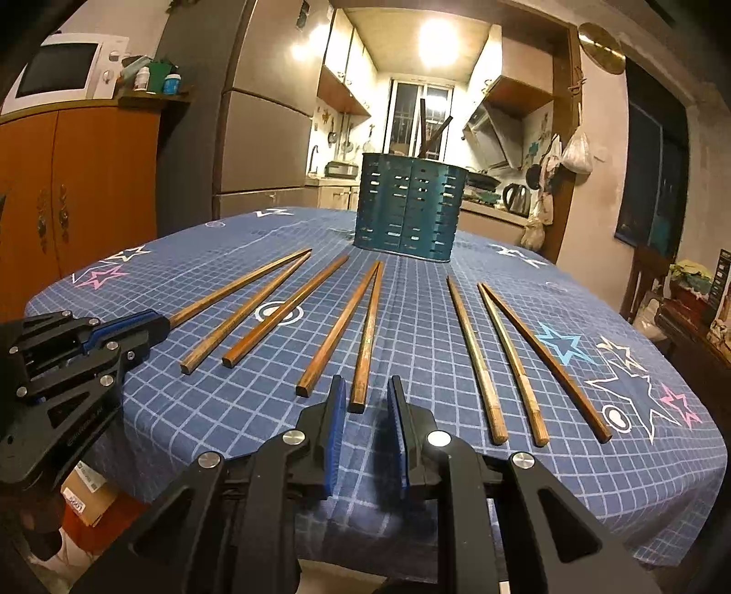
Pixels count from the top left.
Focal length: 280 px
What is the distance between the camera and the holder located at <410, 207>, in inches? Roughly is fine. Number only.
14
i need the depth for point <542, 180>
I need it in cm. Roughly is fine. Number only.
116
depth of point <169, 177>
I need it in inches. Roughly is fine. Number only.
30
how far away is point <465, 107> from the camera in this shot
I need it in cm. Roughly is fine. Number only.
262
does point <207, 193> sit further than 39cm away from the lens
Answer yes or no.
yes
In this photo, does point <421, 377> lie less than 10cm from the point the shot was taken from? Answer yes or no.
no
